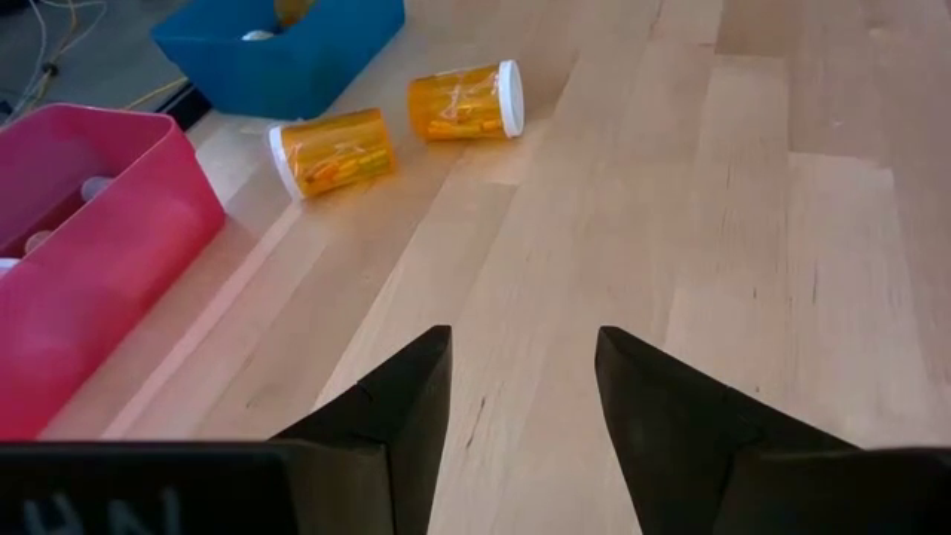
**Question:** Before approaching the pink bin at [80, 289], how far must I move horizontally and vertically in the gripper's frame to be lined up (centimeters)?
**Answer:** 20.6 cm to the left / 3.1 cm down.

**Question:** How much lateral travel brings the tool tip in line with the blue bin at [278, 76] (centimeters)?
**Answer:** 15.5 cm to the left.

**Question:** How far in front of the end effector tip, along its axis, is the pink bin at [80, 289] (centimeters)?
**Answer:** Approximately 11.9 cm.

